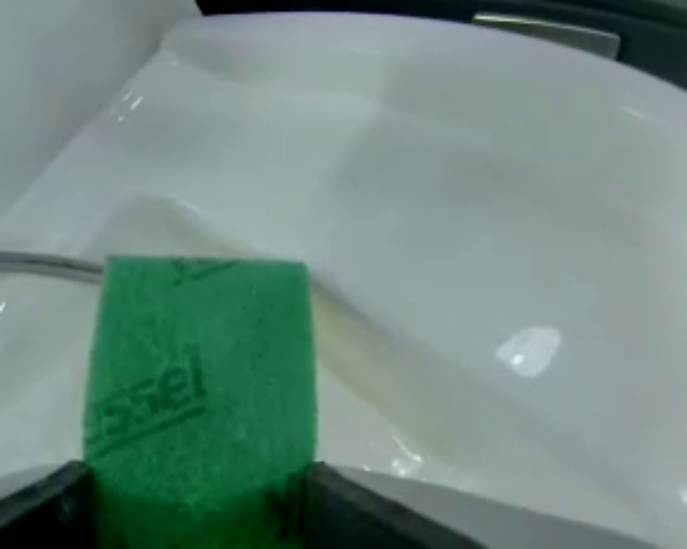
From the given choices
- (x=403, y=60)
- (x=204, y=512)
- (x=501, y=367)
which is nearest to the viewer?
(x=204, y=512)

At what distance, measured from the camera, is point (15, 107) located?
0.149 metres

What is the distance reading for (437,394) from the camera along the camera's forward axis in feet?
0.405

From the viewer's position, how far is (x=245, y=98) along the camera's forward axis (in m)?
0.168

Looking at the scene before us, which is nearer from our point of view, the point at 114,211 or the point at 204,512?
the point at 204,512

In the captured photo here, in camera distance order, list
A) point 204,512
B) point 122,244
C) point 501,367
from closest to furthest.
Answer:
point 204,512, point 501,367, point 122,244

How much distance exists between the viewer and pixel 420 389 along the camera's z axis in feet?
0.421

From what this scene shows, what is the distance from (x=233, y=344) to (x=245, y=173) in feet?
0.292

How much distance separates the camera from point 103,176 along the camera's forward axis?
0.539 feet

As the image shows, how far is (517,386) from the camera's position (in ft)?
0.343

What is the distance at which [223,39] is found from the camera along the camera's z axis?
177mm

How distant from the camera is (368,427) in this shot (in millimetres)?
154

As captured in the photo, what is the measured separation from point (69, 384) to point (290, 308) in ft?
0.506

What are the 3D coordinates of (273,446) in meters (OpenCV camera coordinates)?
(-0.016, 0.047, 0.091)

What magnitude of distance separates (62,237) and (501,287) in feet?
0.664

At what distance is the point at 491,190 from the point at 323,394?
106 millimetres

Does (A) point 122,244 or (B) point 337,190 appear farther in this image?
(A) point 122,244

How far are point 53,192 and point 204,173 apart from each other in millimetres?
101

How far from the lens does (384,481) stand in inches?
3.10

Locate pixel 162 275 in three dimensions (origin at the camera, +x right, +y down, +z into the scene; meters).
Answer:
(-0.052, 0.000, 0.094)

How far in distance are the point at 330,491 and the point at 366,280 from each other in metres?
0.069

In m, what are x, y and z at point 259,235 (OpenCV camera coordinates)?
(-0.033, -0.016, 0.143)

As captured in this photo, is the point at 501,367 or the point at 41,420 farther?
the point at 41,420
